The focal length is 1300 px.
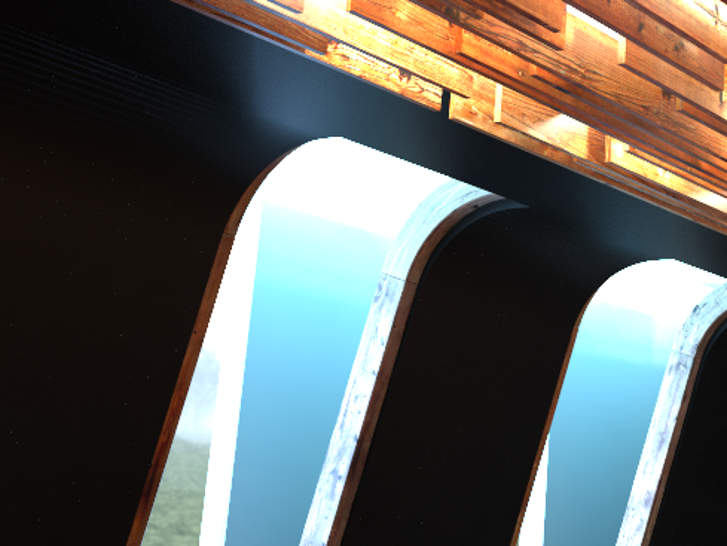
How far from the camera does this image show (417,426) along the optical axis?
285 inches

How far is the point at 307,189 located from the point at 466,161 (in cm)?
249

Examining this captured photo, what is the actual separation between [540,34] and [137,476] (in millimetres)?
3146

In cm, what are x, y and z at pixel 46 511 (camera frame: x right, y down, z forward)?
(-132, 98, 553)

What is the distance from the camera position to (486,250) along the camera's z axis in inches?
281

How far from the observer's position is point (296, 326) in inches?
315

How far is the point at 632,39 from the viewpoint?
3.51 m

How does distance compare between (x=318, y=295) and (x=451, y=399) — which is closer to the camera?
(x=451, y=399)

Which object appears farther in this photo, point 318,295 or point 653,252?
point 318,295

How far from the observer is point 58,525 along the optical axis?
220 inches

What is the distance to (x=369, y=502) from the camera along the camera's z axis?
7095 mm

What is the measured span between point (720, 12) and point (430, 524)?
178 inches

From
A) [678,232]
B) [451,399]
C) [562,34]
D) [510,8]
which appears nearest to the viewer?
[510,8]

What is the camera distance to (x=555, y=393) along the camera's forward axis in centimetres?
821

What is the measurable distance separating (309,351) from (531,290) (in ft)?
4.64

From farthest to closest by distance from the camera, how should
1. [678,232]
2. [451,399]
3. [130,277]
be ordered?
[451,399]
[678,232]
[130,277]

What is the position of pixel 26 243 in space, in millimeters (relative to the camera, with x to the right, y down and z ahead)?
(-1330, -115, 5101)

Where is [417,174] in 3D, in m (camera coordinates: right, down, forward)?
(0.35, -0.65, 8.64)

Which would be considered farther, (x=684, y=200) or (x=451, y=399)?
(x=451, y=399)

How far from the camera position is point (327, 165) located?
824 centimetres

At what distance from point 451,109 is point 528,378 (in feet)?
11.9

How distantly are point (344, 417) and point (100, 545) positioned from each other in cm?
166

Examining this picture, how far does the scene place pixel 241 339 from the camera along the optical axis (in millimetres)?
7707
